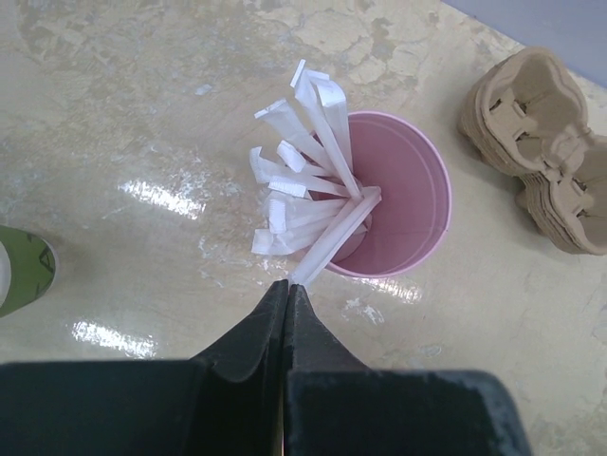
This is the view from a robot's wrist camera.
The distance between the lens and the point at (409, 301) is 39 centimetres.
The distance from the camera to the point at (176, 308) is 35 centimetres.
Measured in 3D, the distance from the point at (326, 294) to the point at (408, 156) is 17 centimetres.
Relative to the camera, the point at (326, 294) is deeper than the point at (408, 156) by 11 centimetres.
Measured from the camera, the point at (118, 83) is 34 centimetres away.
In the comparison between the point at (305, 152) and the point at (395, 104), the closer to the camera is the point at (305, 152).
